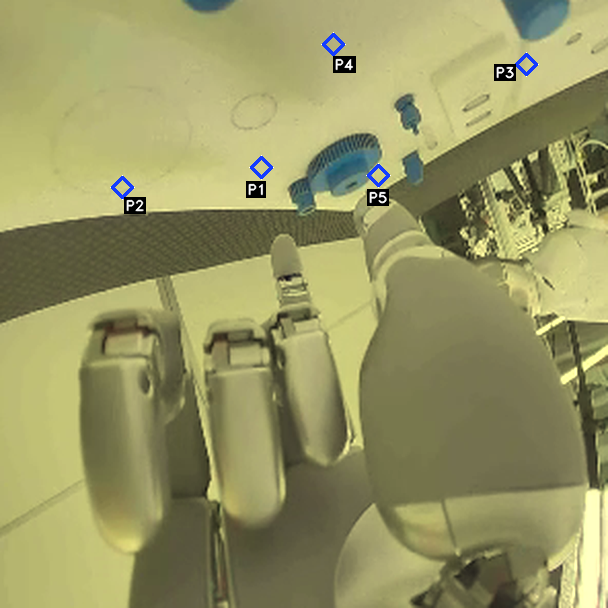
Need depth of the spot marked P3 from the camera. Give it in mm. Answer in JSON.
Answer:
{"estimate_mm": 126}
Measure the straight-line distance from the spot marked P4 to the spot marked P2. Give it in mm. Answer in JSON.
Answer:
{"estimate_mm": 121}
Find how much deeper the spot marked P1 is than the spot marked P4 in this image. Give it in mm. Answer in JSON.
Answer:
{"estimate_mm": 80}
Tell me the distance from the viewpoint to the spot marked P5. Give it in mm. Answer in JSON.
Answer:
{"estimate_mm": 283}
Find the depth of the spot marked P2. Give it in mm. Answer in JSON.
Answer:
{"estimate_mm": 131}
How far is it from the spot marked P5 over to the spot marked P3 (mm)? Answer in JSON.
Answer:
{"estimate_mm": 176}
